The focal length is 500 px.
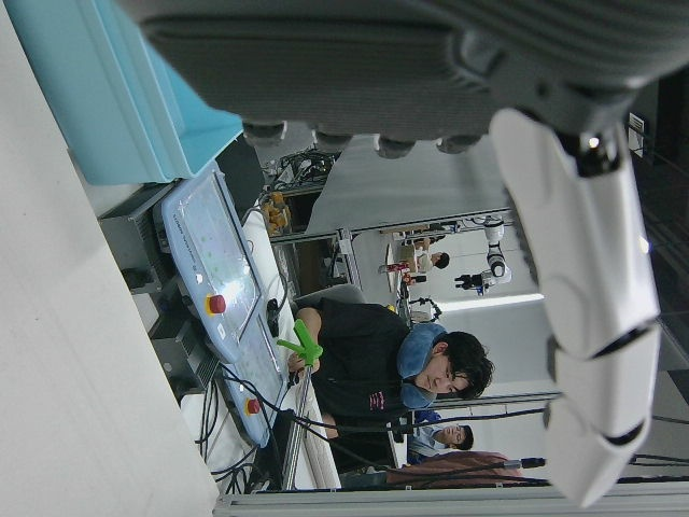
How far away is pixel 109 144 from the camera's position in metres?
0.545

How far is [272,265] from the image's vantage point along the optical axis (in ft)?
4.298

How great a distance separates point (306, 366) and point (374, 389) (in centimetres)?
59.8

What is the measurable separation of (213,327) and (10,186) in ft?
1.225

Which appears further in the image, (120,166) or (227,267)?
(227,267)

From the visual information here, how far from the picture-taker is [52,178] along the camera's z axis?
51.0 centimetres

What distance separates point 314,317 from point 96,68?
1268mm

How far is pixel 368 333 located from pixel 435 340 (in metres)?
0.243

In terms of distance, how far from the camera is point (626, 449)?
170mm

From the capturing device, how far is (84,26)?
1.587 feet

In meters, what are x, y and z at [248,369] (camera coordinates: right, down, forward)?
(-0.199, 0.231, 1.010)

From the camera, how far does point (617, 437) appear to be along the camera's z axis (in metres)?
0.169

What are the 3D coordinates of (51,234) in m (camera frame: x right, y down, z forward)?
(-0.296, -0.022, 0.500)

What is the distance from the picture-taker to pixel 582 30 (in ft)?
0.230

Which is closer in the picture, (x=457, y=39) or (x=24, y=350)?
(x=457, y=39)

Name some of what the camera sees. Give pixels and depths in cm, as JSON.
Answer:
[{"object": "person", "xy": [377, 361], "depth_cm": 179.9}]

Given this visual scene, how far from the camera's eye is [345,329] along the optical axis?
1.773 m

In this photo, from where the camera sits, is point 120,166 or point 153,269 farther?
point 153,269
